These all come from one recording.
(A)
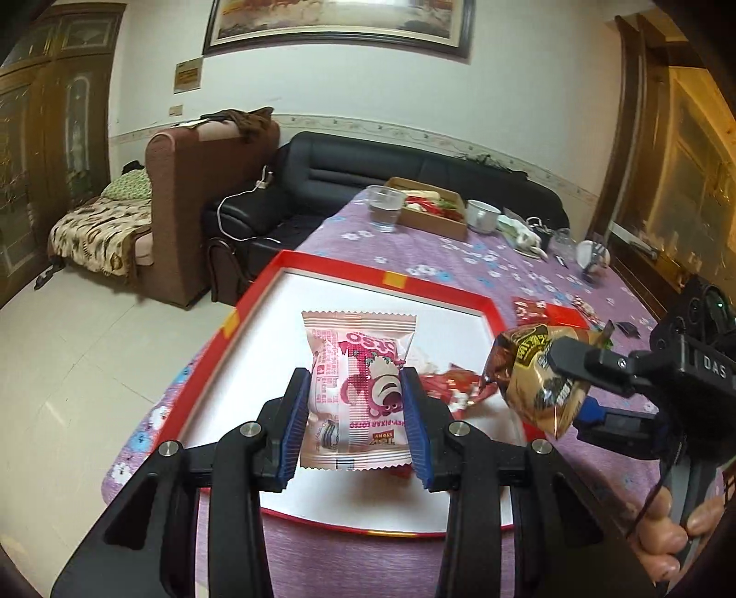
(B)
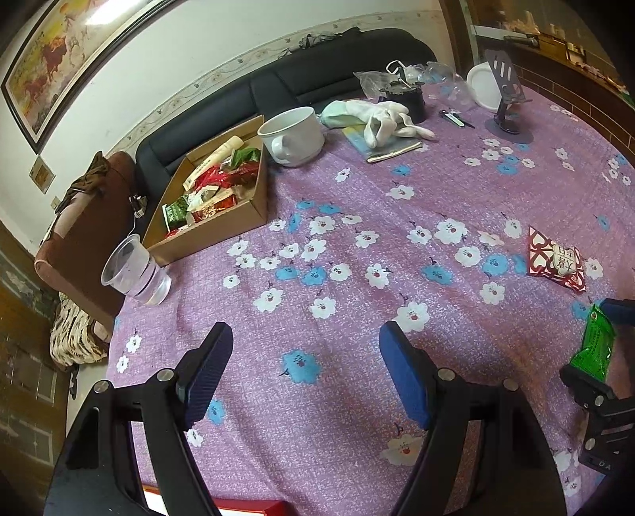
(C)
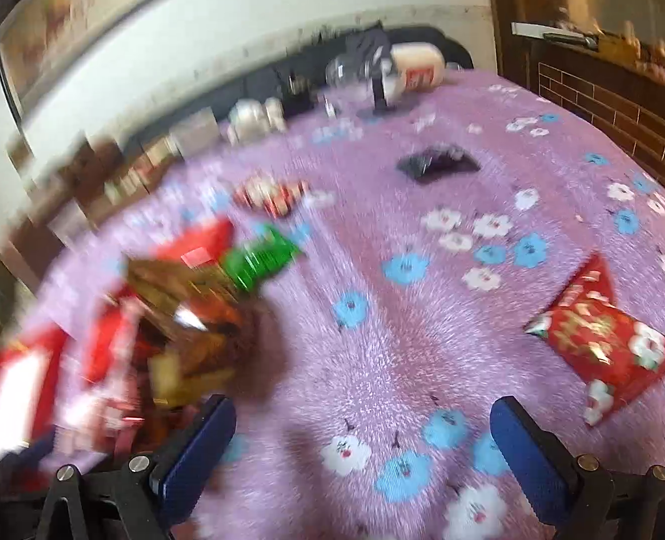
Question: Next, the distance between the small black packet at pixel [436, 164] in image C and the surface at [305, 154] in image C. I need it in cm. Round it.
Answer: 16

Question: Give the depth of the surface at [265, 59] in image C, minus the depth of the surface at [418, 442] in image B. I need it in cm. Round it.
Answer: 121

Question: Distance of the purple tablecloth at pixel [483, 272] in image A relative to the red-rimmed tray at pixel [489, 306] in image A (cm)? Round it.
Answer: 15

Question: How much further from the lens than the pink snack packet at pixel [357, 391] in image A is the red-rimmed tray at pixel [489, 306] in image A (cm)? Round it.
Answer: 21

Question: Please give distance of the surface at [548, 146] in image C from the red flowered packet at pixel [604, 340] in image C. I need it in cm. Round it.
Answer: 22

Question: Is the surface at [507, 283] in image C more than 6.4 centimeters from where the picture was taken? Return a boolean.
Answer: true

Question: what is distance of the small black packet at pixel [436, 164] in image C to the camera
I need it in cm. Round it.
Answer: 22

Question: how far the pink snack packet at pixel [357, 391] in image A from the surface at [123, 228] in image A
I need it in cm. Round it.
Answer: 175

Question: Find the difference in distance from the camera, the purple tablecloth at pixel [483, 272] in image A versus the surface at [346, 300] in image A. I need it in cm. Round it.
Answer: 14

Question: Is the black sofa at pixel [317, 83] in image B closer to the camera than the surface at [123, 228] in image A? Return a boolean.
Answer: true

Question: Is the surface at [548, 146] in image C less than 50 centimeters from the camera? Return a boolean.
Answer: true

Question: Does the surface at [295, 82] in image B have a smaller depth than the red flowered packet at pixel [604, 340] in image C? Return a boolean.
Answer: false

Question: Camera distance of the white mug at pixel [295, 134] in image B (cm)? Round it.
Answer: 28

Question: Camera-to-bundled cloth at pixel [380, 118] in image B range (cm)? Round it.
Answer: 25

